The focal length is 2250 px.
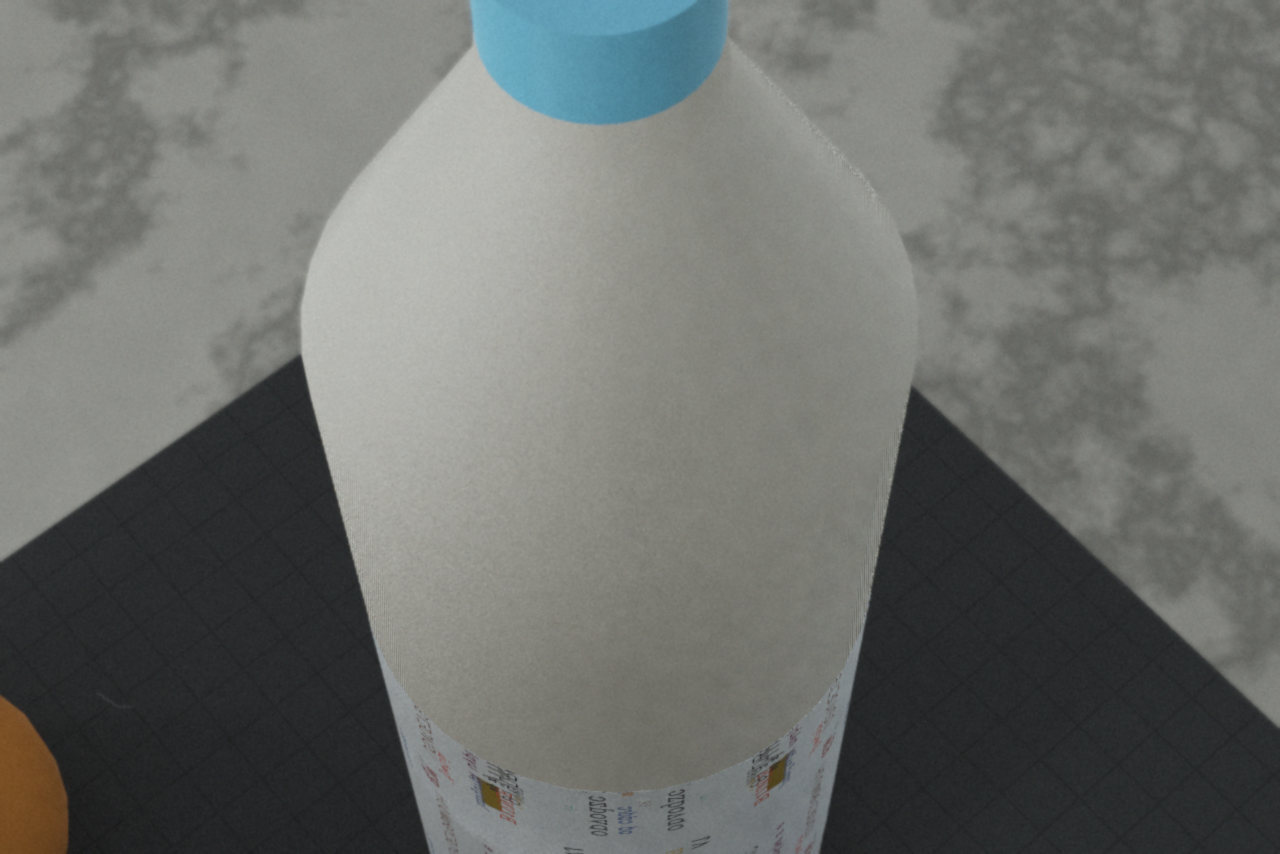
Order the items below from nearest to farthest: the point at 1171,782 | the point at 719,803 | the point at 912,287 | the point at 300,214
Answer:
the point at 912,287 → the point at 719,803 → the point at 1171,782 → the point at 300,214

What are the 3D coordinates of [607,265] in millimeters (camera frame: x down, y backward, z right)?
(-20, -272, -4)

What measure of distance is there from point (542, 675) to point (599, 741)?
24 mm

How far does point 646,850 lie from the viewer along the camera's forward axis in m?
0.392

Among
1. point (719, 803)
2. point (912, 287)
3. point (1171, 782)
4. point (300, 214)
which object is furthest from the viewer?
point (300, 214)

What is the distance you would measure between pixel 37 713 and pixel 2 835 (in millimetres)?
74

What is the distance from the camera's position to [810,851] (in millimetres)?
459

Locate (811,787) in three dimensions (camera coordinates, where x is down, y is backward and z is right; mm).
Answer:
(66, -414, 32)

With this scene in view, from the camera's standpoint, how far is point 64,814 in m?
0.493

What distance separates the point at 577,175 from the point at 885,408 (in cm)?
6.5

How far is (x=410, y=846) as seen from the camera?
20.58 inches

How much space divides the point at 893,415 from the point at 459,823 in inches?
5.63

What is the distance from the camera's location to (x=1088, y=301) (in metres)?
1.521

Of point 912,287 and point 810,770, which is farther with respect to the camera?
point 810,770

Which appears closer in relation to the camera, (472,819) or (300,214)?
(472,819)

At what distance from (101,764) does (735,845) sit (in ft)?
0.637

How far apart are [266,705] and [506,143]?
11.81 inches

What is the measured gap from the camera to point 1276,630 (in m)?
1.400

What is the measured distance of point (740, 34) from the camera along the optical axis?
1.636 metres

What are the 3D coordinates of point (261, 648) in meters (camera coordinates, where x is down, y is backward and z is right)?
(0.054, -0.548, -0.092)

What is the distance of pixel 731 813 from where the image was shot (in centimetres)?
38.8

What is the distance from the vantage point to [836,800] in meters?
0.528
